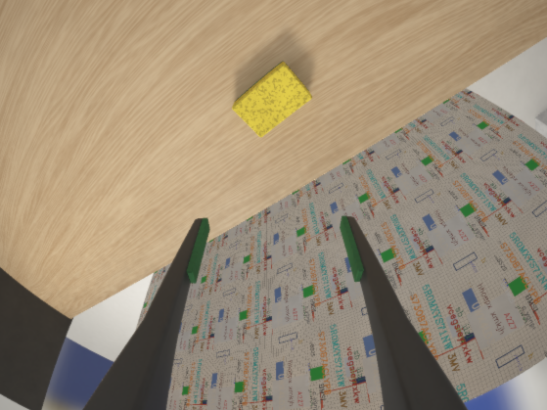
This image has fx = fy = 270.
The 3D distance between the sponge @ 271,99 and the surface at 302,179 comes to 6 in.
The vector from the surface at 491,121 to the surface at 461,117 has a length of 5 in.
The depth of the surface at 339,156 is 17 in.
The front-to-back separation from the sponge @ 271,99 back to the surface at 264,380 is 11 in.
